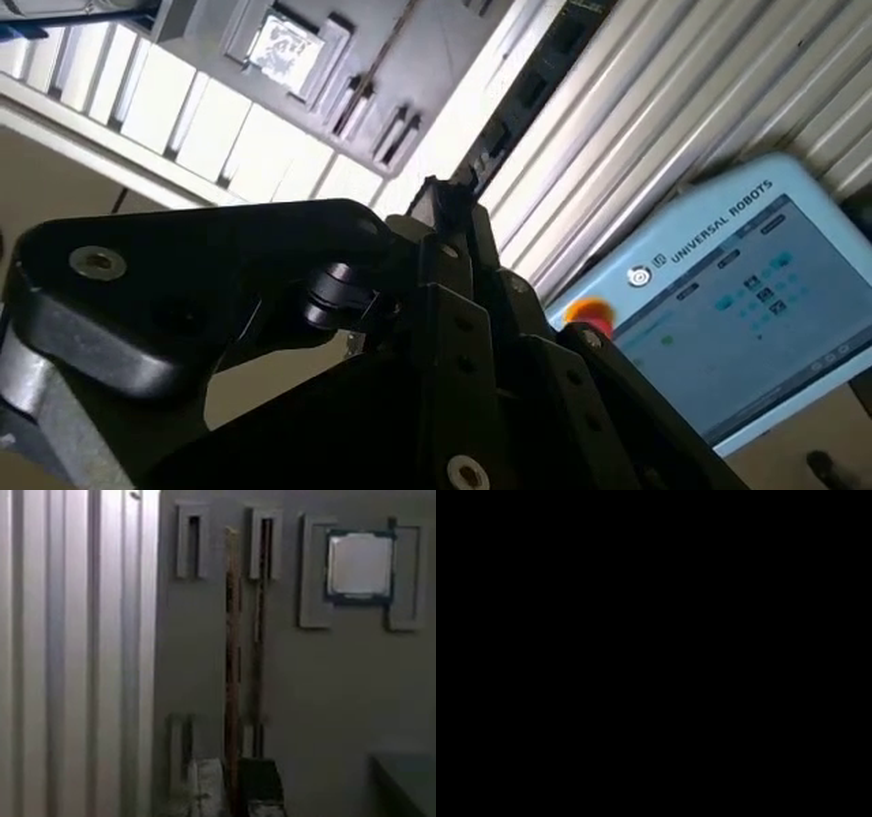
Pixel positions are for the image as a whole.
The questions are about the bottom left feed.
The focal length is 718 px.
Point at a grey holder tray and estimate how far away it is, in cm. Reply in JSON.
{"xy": [314, 718], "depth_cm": 37.9}
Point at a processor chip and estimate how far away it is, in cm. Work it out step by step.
Location: (358, 562)
Edge pixels: (357, 600), (361, 532)
Apparent size = √((361 − 357)² + (600 − 532)²) = 68 px
Actual size ≈ 3.5 cm
Distance = focal length × actual size / apparent size = 718 × 3.5 / 68 = 37.0 cm
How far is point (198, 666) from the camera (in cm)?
37.5
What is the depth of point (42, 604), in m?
0.375
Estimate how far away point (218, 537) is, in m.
0.365
